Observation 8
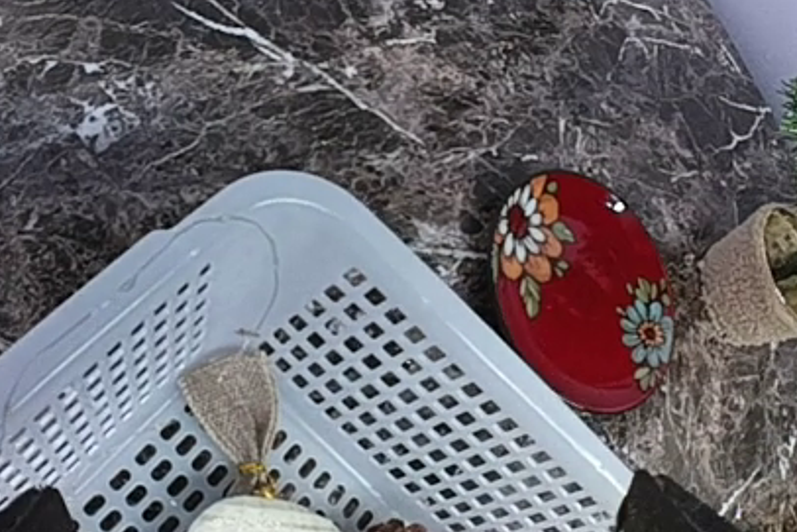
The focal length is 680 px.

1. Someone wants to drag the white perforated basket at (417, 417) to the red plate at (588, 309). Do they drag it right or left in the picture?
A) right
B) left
A) right
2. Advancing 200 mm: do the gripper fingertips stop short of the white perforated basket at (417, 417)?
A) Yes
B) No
B) No
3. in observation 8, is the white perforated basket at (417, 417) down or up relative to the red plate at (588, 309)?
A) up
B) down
B) down
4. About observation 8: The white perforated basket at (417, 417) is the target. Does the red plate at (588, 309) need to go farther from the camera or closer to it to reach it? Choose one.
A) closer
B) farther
A) closer
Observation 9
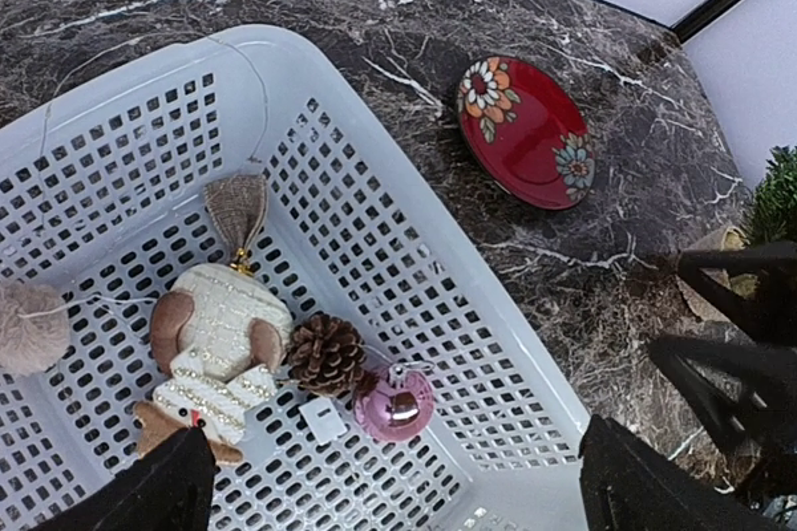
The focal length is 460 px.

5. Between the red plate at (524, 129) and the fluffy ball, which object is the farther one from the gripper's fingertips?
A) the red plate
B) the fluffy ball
A) the red plate
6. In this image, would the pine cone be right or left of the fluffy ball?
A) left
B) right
B) right
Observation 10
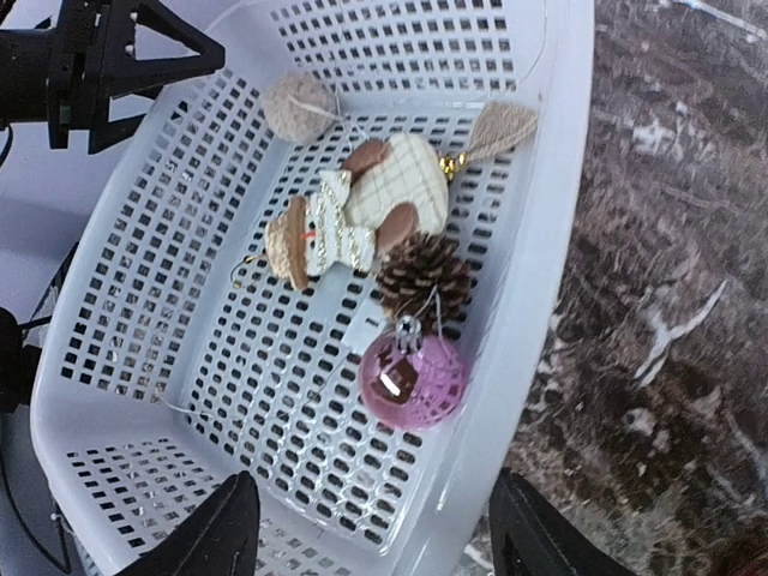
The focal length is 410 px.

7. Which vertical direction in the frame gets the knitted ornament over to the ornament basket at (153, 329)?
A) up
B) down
B) down
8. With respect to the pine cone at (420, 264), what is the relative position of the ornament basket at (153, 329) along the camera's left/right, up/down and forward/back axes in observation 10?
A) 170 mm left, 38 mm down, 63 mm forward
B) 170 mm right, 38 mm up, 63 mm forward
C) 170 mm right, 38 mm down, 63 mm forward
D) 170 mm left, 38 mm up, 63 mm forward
A) 170 mm left, 38 mm down, 63 mm forward
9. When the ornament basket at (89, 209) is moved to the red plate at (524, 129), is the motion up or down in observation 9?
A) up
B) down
A) up
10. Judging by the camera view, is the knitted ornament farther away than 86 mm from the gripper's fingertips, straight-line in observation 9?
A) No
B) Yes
B) Yes
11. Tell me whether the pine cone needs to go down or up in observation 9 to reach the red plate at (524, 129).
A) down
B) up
B) up
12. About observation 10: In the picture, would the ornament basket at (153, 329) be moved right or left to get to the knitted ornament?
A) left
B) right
B) right
